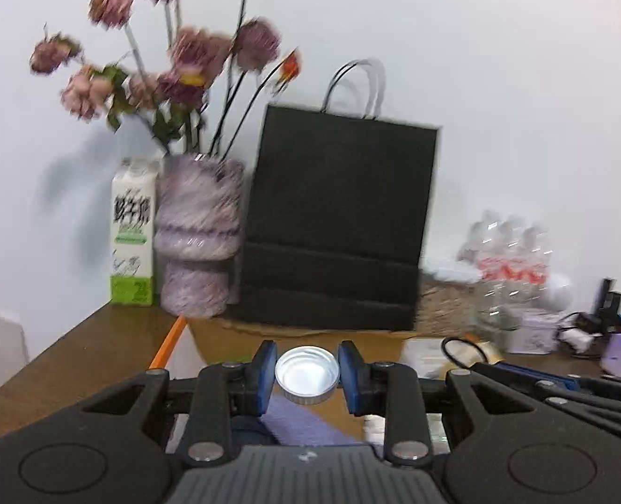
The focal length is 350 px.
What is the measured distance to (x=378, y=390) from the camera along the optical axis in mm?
96

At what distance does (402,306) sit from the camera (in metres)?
0.508

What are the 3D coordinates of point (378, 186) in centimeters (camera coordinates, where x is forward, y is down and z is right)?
(48.1, -9.3, 9.5)

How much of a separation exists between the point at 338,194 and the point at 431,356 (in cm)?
26.5

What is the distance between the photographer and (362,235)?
0.494 meters

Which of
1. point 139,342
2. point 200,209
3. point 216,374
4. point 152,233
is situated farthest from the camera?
point 152,233

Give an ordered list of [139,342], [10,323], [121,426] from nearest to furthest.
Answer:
[121,426] → [139,342] → [10,323]

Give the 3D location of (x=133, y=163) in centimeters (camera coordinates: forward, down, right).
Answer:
(50.1, -14.5, -28.5)

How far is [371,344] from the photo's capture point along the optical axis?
0.373 metres

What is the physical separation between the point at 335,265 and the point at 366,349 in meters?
0.157

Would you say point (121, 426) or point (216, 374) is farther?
point (216, 374)

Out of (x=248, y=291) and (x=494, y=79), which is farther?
(x=494, y=79)

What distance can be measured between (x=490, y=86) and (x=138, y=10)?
2.292 feet

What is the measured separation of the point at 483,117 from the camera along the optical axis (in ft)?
1.852

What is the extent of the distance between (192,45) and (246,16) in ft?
0.857

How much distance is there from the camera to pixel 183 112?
43.5 centimetres

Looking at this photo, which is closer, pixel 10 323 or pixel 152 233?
pixel 152 233

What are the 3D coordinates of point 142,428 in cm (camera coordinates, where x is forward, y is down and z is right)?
(6.3, 3.8, -3.7)

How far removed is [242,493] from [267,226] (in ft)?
1.486

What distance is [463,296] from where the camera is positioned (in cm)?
51.5

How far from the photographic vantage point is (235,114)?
1.802 ft

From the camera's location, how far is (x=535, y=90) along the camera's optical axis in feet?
1.803

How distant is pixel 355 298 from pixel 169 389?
17.09 inches
